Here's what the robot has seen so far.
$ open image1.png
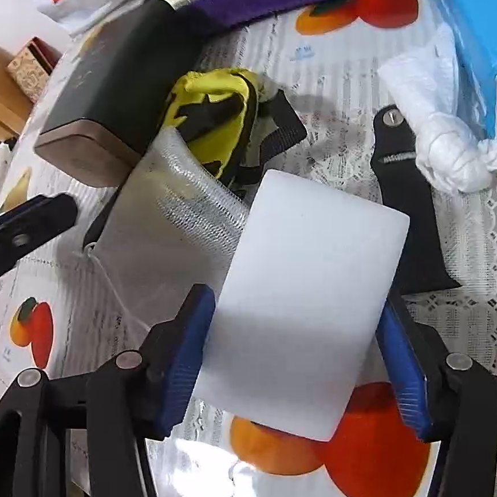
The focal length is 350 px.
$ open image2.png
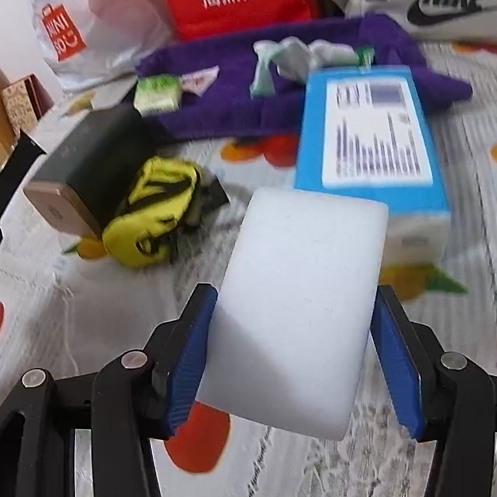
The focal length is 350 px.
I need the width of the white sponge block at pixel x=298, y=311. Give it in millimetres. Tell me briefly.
Best guess: 49 millimetres.
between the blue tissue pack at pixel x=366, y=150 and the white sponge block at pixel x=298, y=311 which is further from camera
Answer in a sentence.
The blue tissue pack is the farther one.
